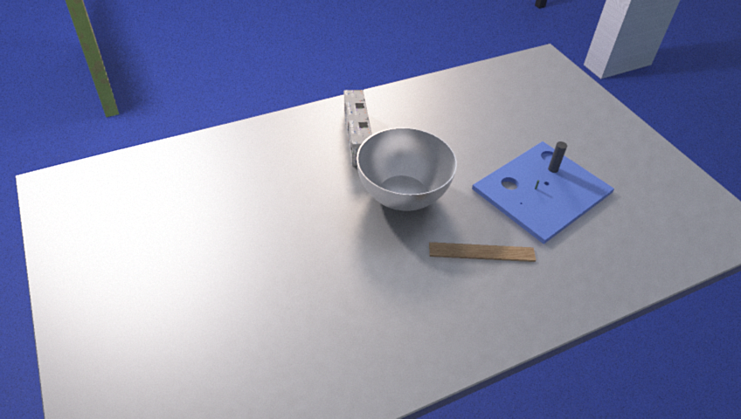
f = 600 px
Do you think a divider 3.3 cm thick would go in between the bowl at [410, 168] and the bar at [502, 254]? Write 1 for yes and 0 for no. 1
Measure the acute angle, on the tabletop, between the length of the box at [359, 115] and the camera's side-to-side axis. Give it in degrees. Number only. 83
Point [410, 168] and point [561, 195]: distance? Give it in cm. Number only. 29.0
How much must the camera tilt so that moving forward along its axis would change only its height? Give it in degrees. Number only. 43
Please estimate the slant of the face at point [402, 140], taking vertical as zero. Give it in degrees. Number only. 16
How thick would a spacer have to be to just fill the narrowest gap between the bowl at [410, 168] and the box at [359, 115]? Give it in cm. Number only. 1.3
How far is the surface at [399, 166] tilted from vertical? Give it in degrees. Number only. 43
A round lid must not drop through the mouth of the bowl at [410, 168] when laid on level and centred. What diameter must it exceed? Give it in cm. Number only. 17.4
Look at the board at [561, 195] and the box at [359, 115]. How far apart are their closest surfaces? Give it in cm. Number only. 19.9
